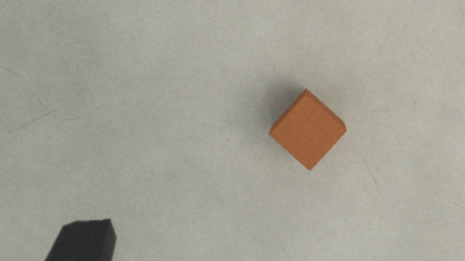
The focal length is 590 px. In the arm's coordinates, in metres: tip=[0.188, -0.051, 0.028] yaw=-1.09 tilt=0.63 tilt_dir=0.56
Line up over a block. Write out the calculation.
Block: at (308, 129)
Going straight down, the gripper lands at: (323, 114)
Offset right in the image ≈ -0.007 m
Offset up in the image ≈ -0.007 m
Image right, in the arm's axes = (cos(yaw), sin(yaw)) = (cos(-1.09), sin(-1.09)) = (0.462, -0.887)
Image up, in the arm's axes = (-sin(yaw), cos(yaw)) = (0.887, 0.462)
Move = offset right × image right + offset up × image up = -0.007 × (0.462, -0.887) + (-0.007) × (0.887, 0.462) = (-0.009, 0.003) m
New position = tip + move = (0.188, -0.051) + (-0.009, 0.003) = (0.179, -0.048) m
Length of the move = √((-0.009)² + 0.003²) = 0.009 m
Lined up to begin with (within 0.02 m)? 0.009 < 0.02, so yes
